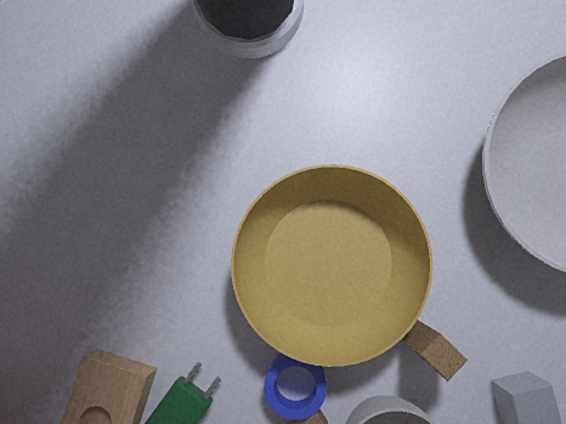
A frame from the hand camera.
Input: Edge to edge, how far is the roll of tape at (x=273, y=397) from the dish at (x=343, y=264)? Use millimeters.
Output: 8 millimeters
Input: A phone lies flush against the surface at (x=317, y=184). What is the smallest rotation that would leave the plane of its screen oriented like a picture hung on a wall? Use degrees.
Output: 29°
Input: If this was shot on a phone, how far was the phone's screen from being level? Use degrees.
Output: 6°
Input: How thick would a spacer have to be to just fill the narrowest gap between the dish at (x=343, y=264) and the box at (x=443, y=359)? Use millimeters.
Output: 12 millimeters
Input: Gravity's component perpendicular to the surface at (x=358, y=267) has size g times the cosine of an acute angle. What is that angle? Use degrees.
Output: 0°
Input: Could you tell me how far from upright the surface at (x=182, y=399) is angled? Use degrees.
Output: 89°
